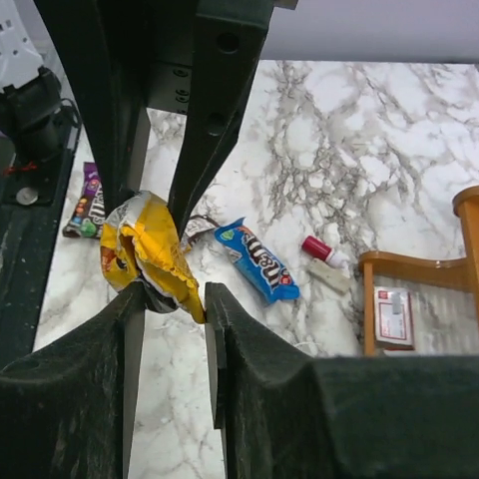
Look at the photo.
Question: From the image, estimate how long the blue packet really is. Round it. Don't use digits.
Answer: five inches

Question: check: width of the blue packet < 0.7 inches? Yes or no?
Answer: no

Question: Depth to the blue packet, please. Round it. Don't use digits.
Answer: eighteen inches

